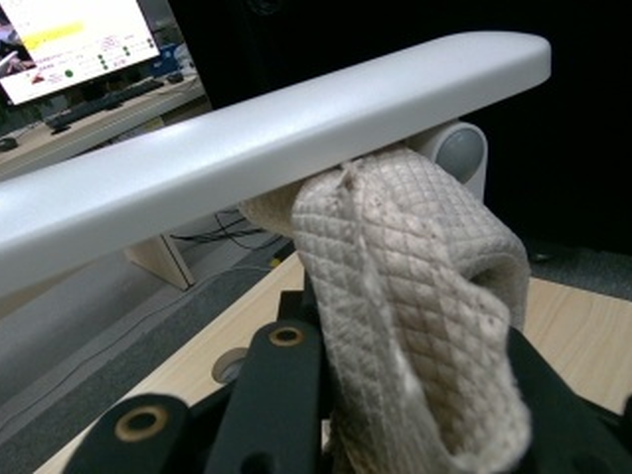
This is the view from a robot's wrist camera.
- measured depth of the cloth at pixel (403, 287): 7 cm
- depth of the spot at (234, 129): 8 cm
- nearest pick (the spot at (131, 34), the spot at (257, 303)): the spot at (257, 303)
